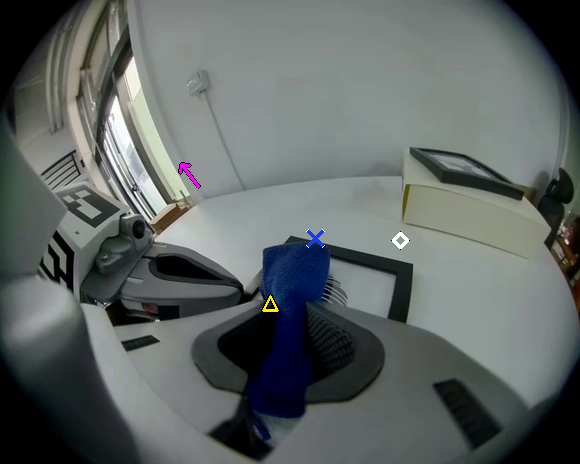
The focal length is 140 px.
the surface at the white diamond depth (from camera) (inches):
5.8
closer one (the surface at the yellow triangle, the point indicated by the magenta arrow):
surface at the yellow triangle
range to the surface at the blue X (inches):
7.8
